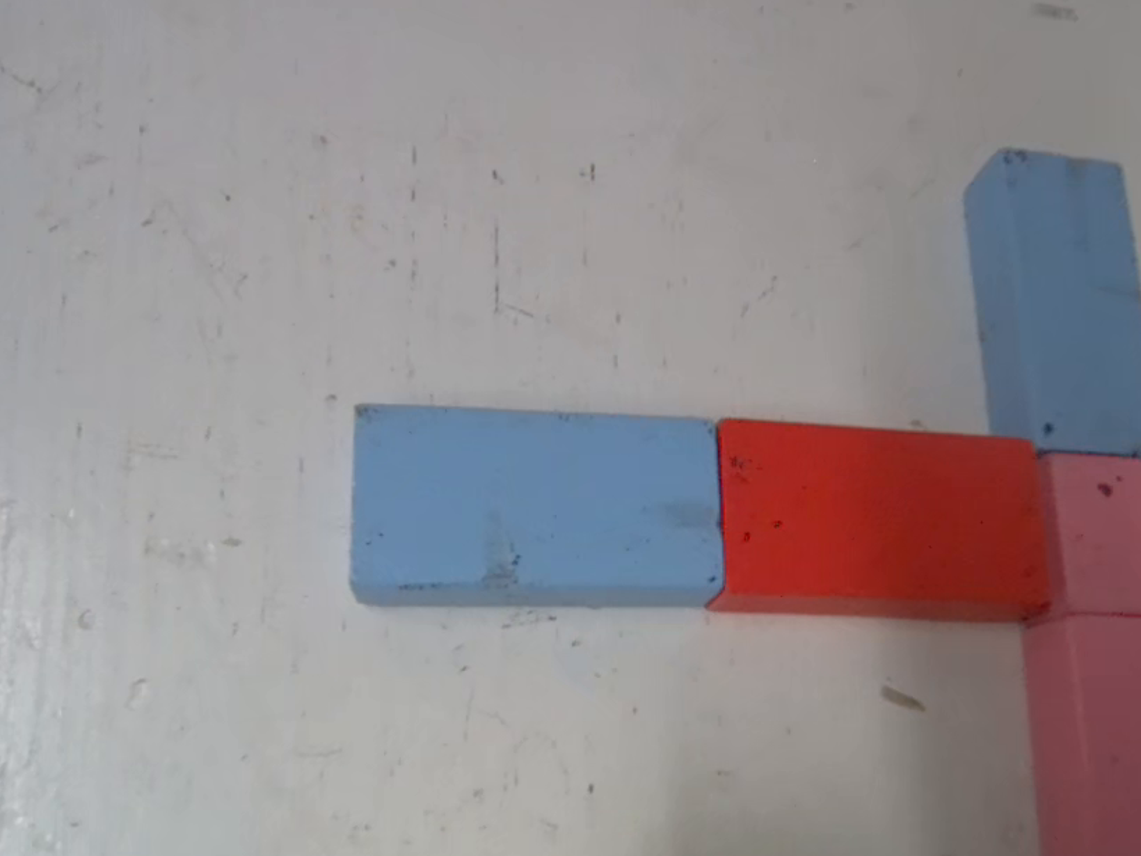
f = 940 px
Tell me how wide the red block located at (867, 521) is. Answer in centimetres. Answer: approx. 3.1 centimetres
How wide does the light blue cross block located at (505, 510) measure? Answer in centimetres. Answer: approx. 3.0 centimetres
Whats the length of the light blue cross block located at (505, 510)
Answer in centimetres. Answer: approx. 6.0 centimetres
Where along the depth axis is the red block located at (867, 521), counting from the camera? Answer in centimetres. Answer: approx. 16.4 centimetres
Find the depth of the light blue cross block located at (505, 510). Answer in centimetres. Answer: approx. 15.2 centimetres
